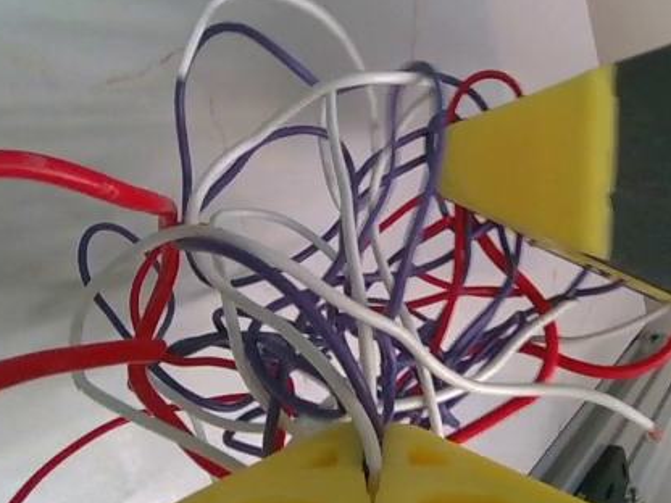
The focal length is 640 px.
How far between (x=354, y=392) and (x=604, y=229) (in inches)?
2.24

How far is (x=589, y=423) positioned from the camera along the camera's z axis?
42.7cm

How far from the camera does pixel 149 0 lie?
19.1 cm

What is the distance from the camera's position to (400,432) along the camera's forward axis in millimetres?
88

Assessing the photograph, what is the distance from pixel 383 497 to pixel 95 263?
0.123m

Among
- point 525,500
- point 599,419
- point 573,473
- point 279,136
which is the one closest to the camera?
point 525,500

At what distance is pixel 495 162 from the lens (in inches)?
4.96

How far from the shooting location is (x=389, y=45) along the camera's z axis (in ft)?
0.946

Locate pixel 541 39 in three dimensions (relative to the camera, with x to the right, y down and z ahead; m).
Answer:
(0.147, -0.151, 0.439)

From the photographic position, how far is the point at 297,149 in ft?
0.769

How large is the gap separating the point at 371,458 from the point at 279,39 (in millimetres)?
187

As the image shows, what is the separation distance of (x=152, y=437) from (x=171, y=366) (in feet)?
0.064

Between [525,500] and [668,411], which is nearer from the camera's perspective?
[525,500]

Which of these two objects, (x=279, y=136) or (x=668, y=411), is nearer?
(x=279, y=136)

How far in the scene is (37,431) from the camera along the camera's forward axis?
155mm

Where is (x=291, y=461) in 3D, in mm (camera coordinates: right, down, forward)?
(-5, 26, 81)

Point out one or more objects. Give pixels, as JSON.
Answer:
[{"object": "cables", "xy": [334, 257]}]

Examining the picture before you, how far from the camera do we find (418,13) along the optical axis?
1.024 feet
